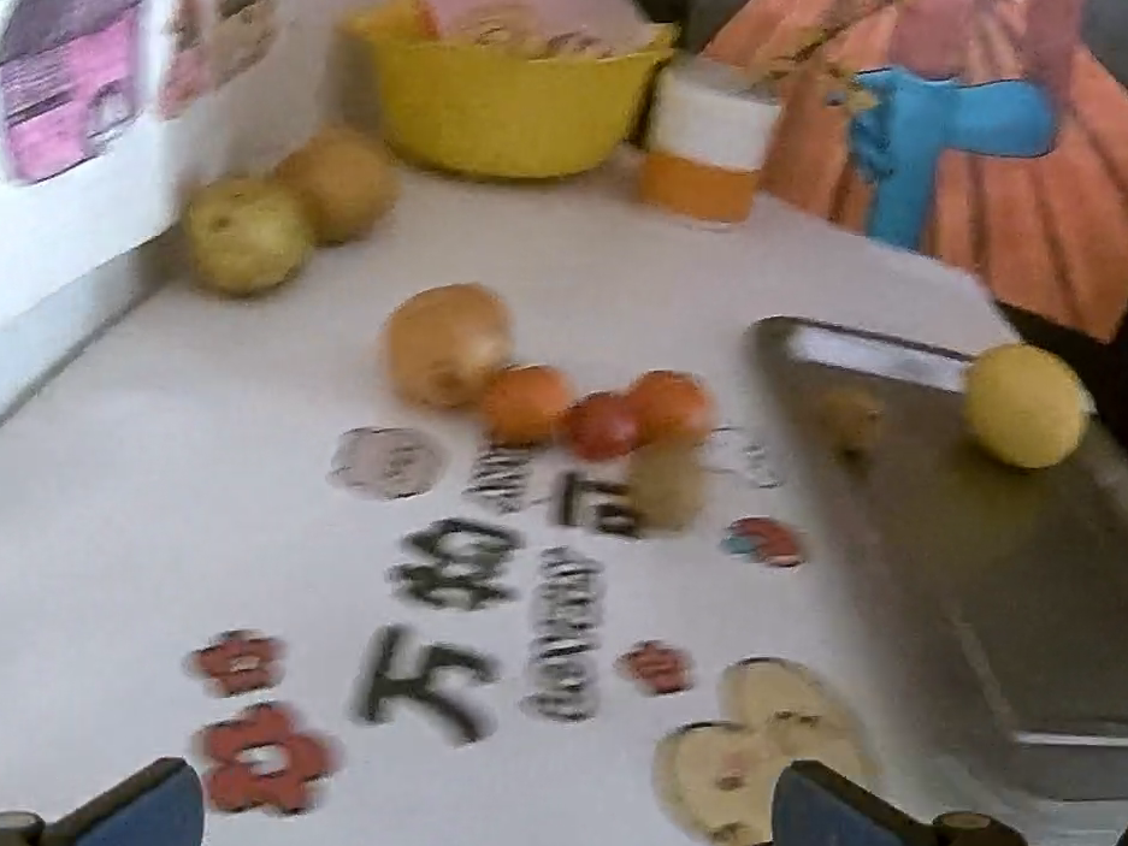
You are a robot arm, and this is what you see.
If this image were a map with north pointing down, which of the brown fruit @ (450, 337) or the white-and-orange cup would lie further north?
the brown fruit
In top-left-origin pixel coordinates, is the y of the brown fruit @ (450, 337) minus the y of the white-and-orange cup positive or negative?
positive
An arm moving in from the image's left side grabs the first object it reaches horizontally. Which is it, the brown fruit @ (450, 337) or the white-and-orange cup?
the brown fruit
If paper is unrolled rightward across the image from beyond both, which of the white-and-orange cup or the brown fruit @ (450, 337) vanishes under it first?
the brown fruit
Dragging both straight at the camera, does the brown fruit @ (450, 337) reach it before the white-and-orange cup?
yes
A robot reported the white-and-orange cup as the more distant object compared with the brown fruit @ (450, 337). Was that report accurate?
yes
